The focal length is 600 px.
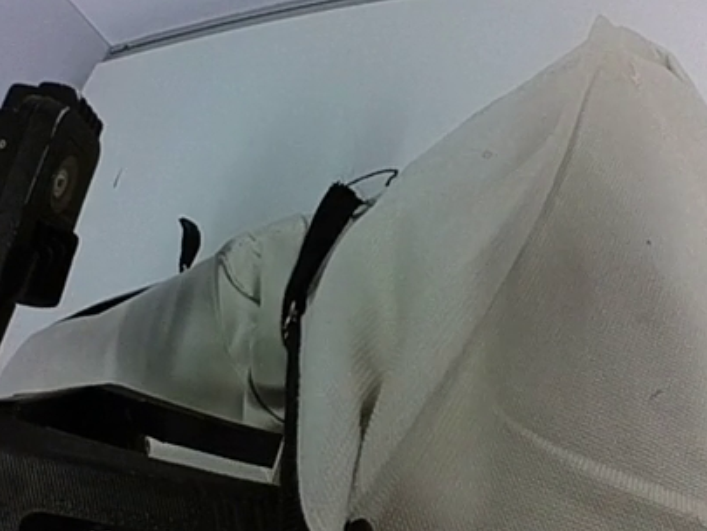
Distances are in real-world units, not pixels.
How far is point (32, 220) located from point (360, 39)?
43.3 cm

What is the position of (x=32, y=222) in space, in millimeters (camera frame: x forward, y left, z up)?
(129, 76, 10)

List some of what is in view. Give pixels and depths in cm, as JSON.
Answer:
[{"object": "cream canvas", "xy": [631, 343], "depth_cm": 21.9}]

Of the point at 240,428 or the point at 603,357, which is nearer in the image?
the point at 240,428

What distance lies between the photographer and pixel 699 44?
0.370 m

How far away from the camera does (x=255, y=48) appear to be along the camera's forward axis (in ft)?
1.852

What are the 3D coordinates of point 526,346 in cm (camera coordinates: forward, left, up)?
(22.6, -6.7, -3.2)

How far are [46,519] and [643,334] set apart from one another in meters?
0.213

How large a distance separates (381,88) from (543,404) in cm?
32.3

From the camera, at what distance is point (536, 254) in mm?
243

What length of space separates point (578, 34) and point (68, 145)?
401mm

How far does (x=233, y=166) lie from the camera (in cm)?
49.2

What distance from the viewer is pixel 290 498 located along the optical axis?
103 mm

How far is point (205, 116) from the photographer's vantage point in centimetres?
54.3

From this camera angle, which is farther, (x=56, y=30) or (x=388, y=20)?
(x=56, y=30)

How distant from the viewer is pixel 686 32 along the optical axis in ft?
1.245

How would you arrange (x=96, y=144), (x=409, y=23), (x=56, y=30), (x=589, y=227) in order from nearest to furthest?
(x=96, y=144), (x=589, y=227), (x=409, y=23), (x=56, y=30)

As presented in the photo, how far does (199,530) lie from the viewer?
0.096 meters
